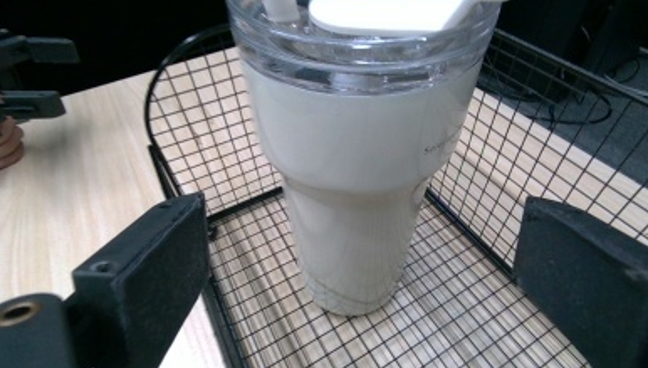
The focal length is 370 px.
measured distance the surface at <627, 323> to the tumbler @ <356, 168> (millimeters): 91
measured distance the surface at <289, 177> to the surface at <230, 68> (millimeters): 422
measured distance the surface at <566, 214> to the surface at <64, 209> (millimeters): 405
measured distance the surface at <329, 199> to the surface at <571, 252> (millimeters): 98
